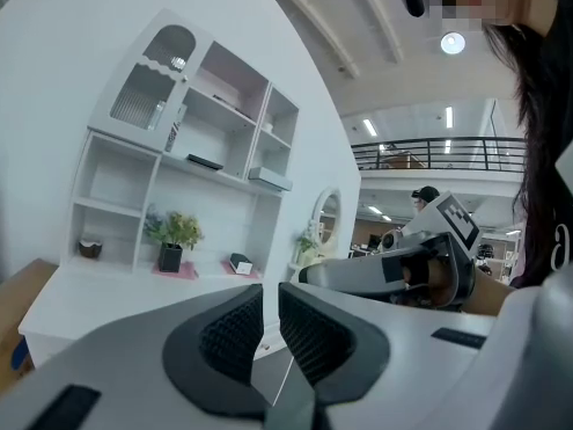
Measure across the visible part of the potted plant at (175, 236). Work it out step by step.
True span ≈ 21.8 cm
Endpoints: (160, 242), (200, 228)
Span in pixels = √((200 − 160)² + (242 − 228)²) = 42 px
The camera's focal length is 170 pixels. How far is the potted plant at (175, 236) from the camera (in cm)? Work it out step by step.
Depth = focal length × true span / span in pixels = 170 × 21.8 / 42 = 88.2 cm
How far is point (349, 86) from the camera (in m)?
4.62
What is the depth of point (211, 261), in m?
1.04
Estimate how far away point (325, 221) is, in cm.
207.7
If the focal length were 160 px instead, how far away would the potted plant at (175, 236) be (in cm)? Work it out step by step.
Depth = focal length × true span / span in pixels = 160 × 21.8 / 42 = 83.0 cm
